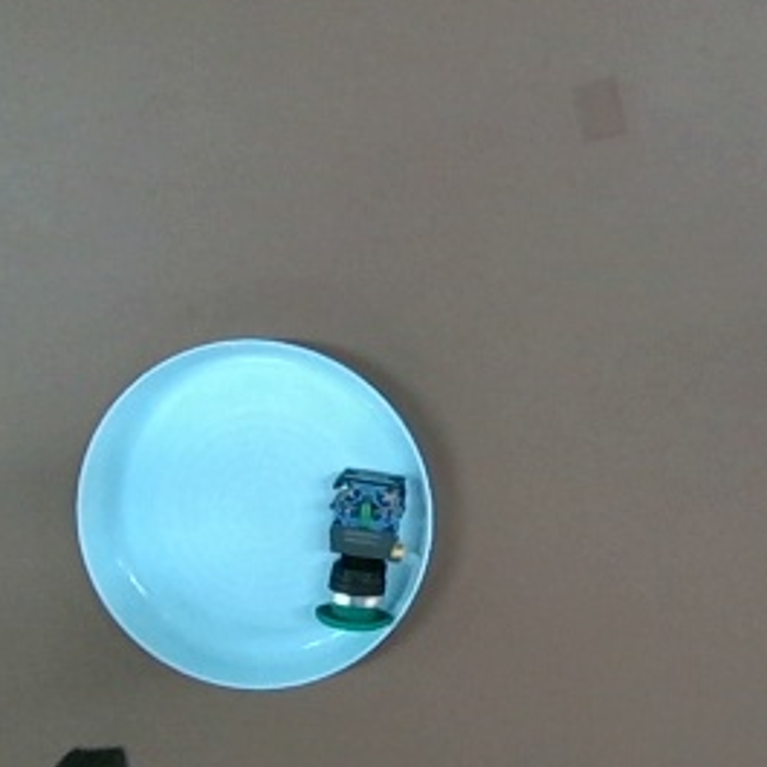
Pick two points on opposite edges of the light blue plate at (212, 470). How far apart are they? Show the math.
True span ≈ 18.2 cm
Edge pixels: (254, 342), (254, 687)
Span in the image = 687 − 342 = 345 px
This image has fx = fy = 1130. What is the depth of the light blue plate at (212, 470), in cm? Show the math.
Distance = focal length × true span ÷ span in the image = 1130 × 18.2 ÷ 345 = 59.6 cm
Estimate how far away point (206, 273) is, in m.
0.588
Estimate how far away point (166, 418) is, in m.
0.590
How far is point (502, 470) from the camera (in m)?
0.594
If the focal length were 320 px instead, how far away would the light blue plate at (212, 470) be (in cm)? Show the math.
Distance = focal length × true span ÷ span in the image = 320 × 18.2 ÷ 345 = 16.9 cm
